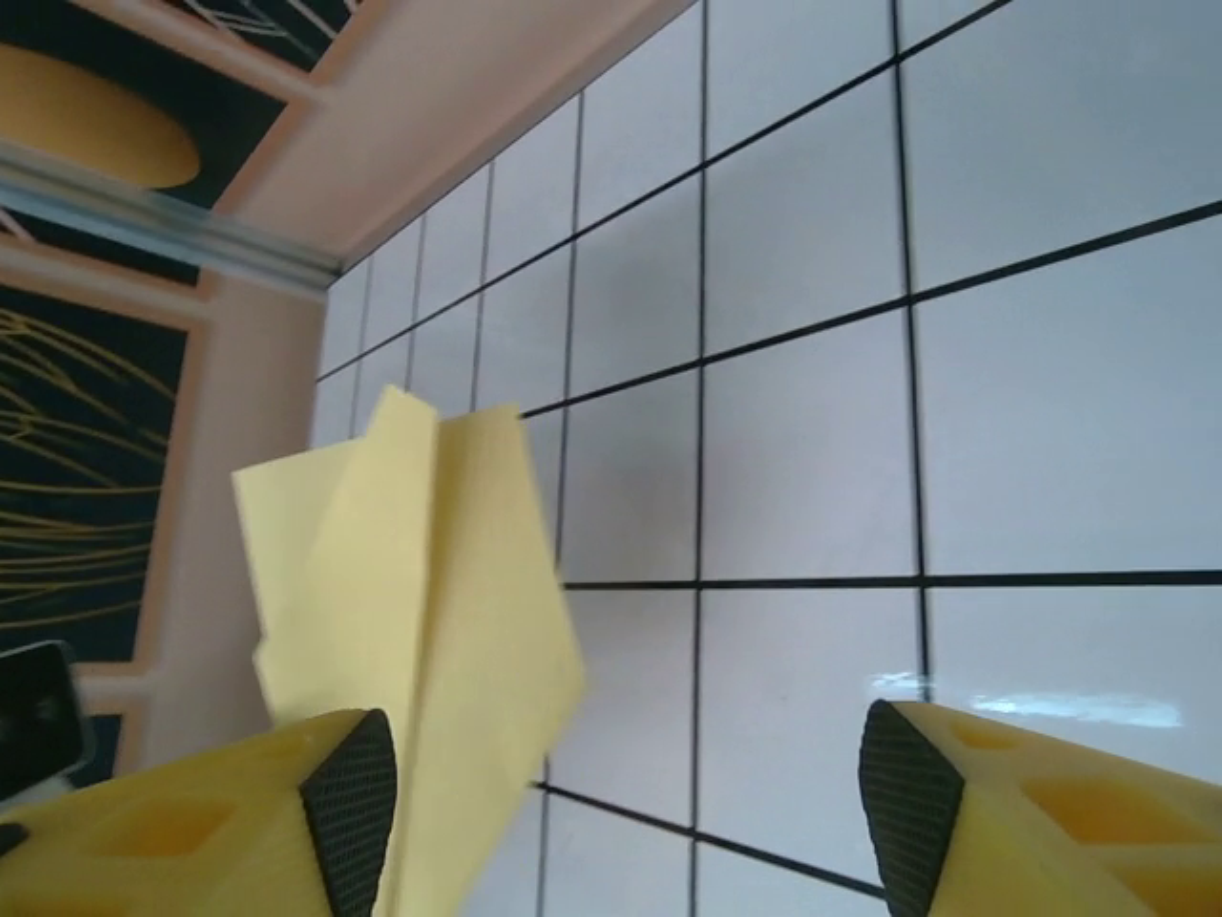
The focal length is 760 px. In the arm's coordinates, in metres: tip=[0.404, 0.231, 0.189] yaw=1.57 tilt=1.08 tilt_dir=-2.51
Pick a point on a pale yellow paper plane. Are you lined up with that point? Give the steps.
Pale yellow paper plane: at (409, 593)
Spot straight below the gripper: (1106, 725)
Offset right in the image ≈ -0.132 m
Offset up in the image ≈ 0.040 m
Image right, in the arm's axes = (cos(yaw), sin(yaw)) = (cos(1.57), sin(1.57)) = (0.001, 1.000)
Image up, in the arm's axes = (-sin(yaw), cos(yaw)) = (-1.000, 0.001)
Move = offset right × image right + offset up × image up = -0.132 × (0.001, 1.000) + 0.040 × (-1.000, 0.001) = (-0.040, -0.132) m
New position = tip + move = (0.404, 0.231) + (-0.040, -0.132) = (0.364, 0.099) m
Distance to move = √((-0.040)² + (-0.132)²) = 0.138 m
Lined up (within 0.02 m)? 0.138 ≥ 0.02, so no
